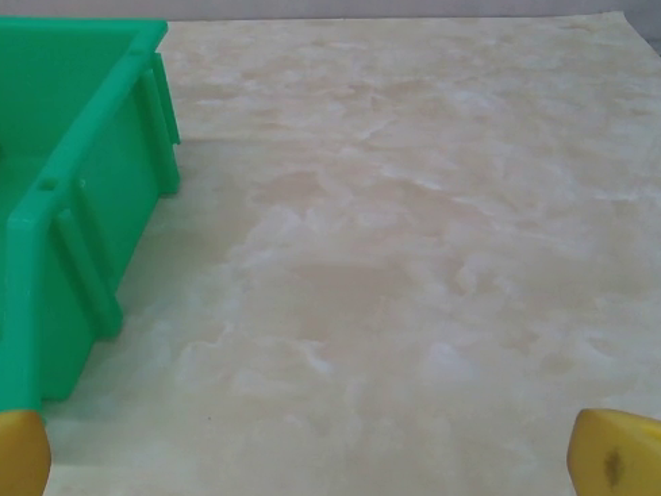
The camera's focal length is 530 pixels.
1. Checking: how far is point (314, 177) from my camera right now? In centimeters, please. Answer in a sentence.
Seen from the camera, point (314, 177) lies at a depth of 28.6 cm.
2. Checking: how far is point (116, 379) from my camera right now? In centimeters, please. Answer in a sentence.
Seen from the camera, point (116, 379) lies at a depth of 20.0 cm.
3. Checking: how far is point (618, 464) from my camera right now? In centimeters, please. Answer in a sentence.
Seen from the camera, point (618, 464) lies at a depth of 8.3 cm.
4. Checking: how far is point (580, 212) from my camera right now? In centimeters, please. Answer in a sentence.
Seen from the camera, point (580, 212) lies at a depth of 26.6 cm.
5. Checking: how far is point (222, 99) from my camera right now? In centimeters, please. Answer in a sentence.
Seen from the camera, point (222, 99) lies at a depth of 34.4 cm.
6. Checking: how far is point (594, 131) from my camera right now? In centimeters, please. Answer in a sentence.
Seen from the camera, point (594, 131) lies at a depth of 31.6 cm.
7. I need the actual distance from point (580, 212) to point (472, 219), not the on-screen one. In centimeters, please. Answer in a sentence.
The Euclidean distance from point (580, 212) to point (472, 219) measures 5.4 cm.
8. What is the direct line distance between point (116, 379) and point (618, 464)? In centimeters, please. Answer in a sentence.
Between point (116, 379) and point (618, 464), the distance is 17.2 cm.
